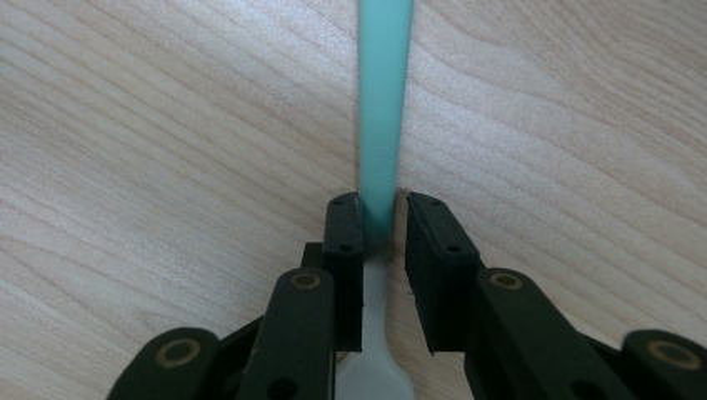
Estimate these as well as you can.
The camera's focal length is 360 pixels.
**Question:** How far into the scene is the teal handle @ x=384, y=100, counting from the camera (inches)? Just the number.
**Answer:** 3.5

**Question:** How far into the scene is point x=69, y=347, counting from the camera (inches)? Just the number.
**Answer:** 4.7

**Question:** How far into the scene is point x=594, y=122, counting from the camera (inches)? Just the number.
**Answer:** 4.2

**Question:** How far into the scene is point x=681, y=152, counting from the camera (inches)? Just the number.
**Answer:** 4.3

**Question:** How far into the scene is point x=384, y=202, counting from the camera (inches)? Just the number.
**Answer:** 3.6

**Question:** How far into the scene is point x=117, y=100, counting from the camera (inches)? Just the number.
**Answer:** 4.1

